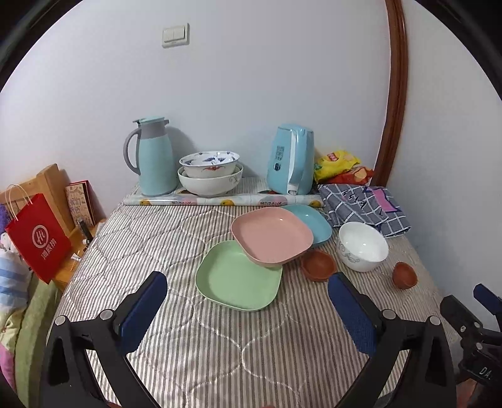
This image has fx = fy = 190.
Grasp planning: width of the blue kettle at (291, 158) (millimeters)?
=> 132 mm
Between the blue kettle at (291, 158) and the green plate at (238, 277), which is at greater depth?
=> The blue kettle
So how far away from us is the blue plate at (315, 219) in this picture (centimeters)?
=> 46.0 cm
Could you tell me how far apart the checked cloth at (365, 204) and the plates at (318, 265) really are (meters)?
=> 0.272 m
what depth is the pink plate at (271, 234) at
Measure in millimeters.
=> 387 mm
